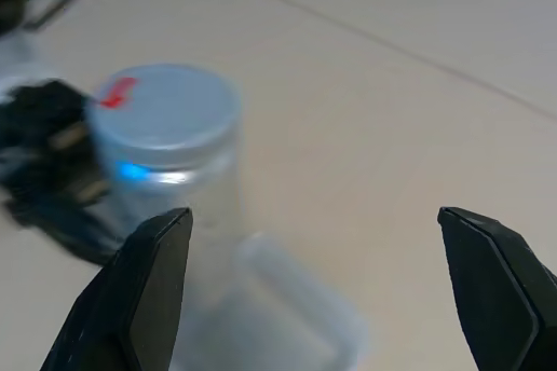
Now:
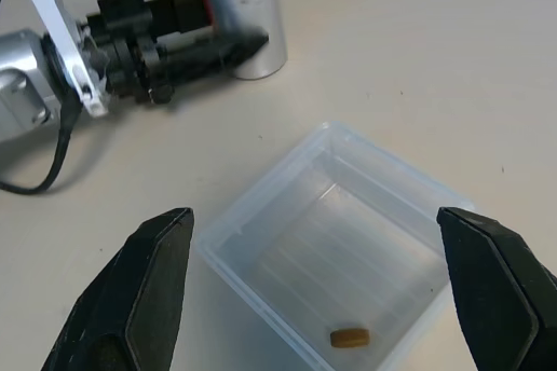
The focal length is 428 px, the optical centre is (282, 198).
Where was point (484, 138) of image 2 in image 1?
[401, 265]
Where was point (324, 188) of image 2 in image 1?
[268, 291]
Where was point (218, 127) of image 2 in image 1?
hidden
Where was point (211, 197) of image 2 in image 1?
hidden
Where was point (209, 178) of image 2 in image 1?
hidden
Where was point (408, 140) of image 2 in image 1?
[341, 258]
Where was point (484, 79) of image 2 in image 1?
[406, 214]
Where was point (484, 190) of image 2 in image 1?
[396, 309]
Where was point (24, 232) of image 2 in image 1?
out of view
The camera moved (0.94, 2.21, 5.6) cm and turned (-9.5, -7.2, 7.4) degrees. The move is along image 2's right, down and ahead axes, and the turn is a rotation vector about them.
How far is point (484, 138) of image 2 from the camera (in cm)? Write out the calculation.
In image 1: (401, 265)
Lens distortion: small
Corrected for the turn = (401, 265) rotated by (9.5, 7.2, -7.4) degrees = (463, 175)
Shift in y = 175 - 138 = 37 px
Pixels from centre = 175 - 198 = -23 px
Depth = (focal length * move down - pixels from centre * move ahead) / shift = (428 * 2.21 - (-23) * 5.6) / 37 = (945.88 - (-128.8)) / 37 = 1074.68 / 37 = 29.0 cm
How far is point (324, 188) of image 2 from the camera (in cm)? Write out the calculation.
In image 1: (268, 291)
Lens distortion: small
Corrected for the turn = (268, 291) rotated by (9.5, 7.2, -7.4) degrees = (329, 217)
Shift in y = 217 - 188 = 29 px
Pixels from centre = 217 - 198 = 19 px
Depth = (focal length * move down - pixels from centre * move ahead) / shift = (428 * 2.21 - 19 * 5.6) / 29 = (945.88 - 106.4) / 29 = 839.48 / 29 = 28.9 cm
